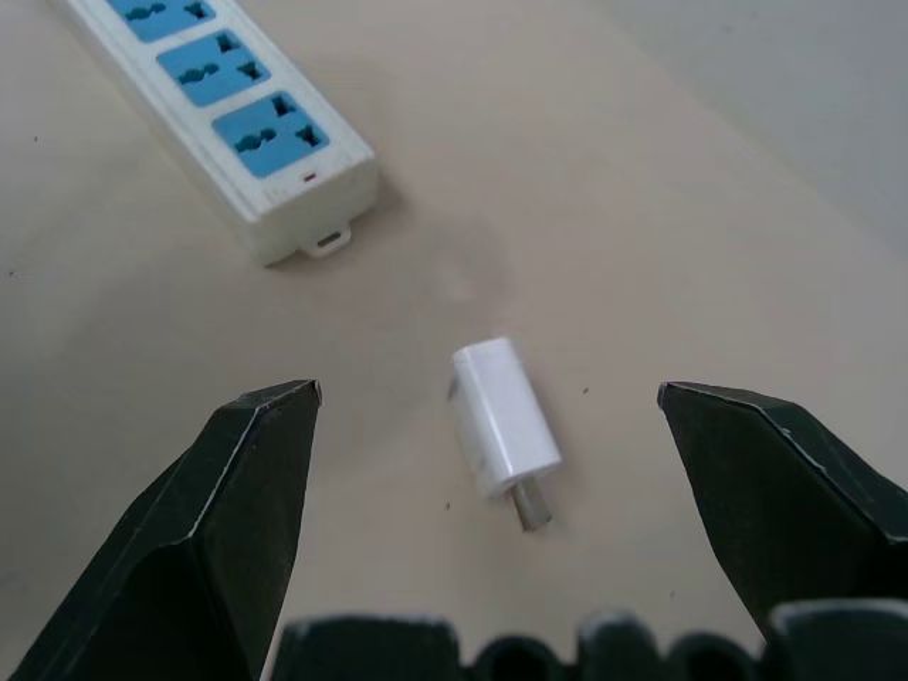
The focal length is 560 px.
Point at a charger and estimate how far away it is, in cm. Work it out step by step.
Position in the image: (504, 427)
Opposite edges: (470, 344), (541, 525)
Size in pixels = √((541 - 470)² + (525 - 344)²) = 194 px
Physical size ≈ 6.4 cm
Depth = focal length · physical size / size in pixels = 560 · 6.4 / 194 = 18.5 cm
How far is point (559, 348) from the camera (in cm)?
22.0
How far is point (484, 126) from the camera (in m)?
0.26
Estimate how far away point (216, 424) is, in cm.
7.2
